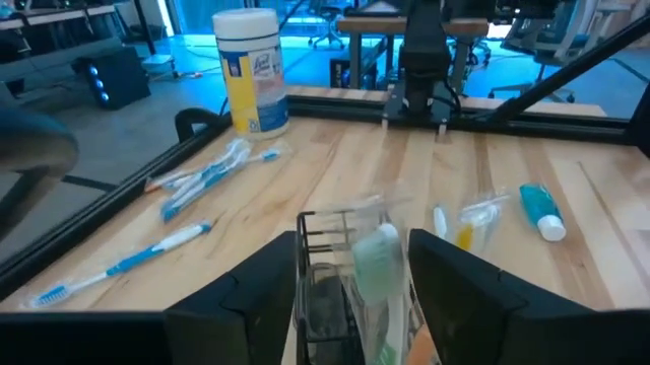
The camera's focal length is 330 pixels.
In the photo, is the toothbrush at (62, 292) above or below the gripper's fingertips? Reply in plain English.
In the photo, the toothbrush at (62, 292) is below the gripper's fingertips.

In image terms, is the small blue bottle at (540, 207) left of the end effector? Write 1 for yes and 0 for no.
0

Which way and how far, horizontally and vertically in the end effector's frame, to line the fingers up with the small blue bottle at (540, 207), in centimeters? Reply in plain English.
Aligning the claw with the small blue bottle at (540, 207) in gripper coordinates takes 24.5 centimeters to the right and 10.2 centimeters down.

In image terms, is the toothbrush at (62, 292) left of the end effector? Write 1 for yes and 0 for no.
1

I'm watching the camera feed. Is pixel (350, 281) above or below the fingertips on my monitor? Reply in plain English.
In the image, pixel (350, 281) is below the fingertips.

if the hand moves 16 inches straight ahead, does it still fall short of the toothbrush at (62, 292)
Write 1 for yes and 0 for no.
0

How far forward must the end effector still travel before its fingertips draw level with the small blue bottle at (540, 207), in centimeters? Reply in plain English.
Moving straight along its axis, the tool tip reaches the level of the small blue bottle at (540, 207) after 26.3 centimeters.

